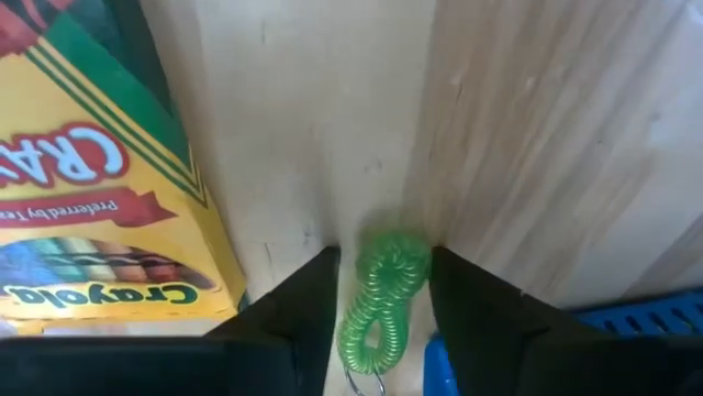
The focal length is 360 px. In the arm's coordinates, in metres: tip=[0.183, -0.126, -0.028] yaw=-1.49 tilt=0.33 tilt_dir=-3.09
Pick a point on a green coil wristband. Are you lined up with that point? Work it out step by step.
Green coil wristband: pixel (380, 296)
Going straight down, the gripper lands at: (386, 263)
Offset right in the picture ≈ -0.002 m
Offset up in the picture ≈ 0.000 m
Picture right, in the arm's axes = (cos(yaw), sin(yaw)) = (cos(-1.49), sin(-1.49)) = (0.081, -0.997)
Picture up, in the arm's axes = (-sin(yaw), cos(yaw)) = (0.997, 0.081)
Move = offset right × picture right + offset up × picture up = -0.002 × (0.081, -0.997) + 0.000 × (0.997, 0.081) = (0.000, 0.002) m
Target = tip + move = (0.183, -0.126) + (0.000, 0.002) = (0.183, -0.124) m
Distance to move = √(0.000² + 0.002²) = 0.002 m
Lined up (within 0.02 m)? 0.002 < 0.02, so yes
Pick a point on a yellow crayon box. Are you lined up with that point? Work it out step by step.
Yellow crayon box: pixel (81, 209)
Going straight down, the gripper lands at: (386, 263)
Offset right in the picture ≈ -0.072 m
Offset up in the picture ≈ 0.033 m
Picture right, in the arm's axes = (cos(yaw), sin(yaw)) = (cos(-1.49), sin(-1.49)) = (0.081, -0.997)
Picture up, in the arm's axes = (-sin(yaw), cos(yaw)) = (0.997, 0.081)
Move = offset right × picture right + offset up × picture up = -0.072 × (0.081, -0.997) + 0.033 × (0.997, 0.081) = (0.027, 0.074) m
Target = tip + move = (0.183, -0.126) + (0.027, 0.074) = (0.210, -0.052) m
Distance to move = √(0.027² + 0.074²) = 0.079 m
Lined up (within 0.02 m)? 0.079 ≥ 0.02, so no
